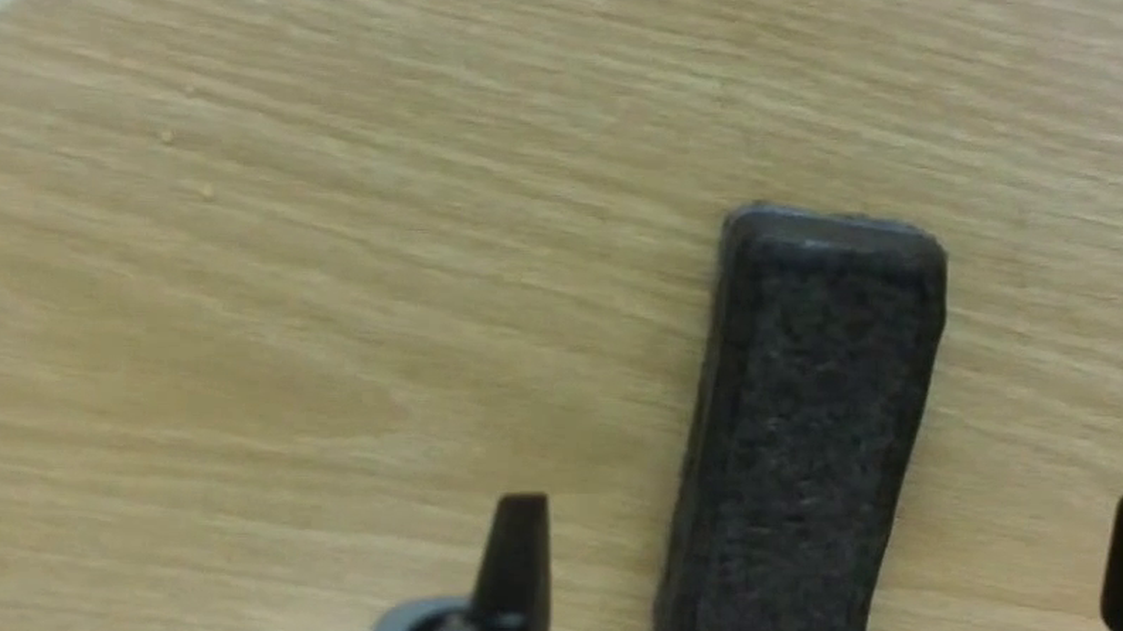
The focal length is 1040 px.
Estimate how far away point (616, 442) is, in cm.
27.0
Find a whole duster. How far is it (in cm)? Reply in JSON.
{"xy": [797, 471], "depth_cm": 24.6}
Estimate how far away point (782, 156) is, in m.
0.241
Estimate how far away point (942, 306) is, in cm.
23.3
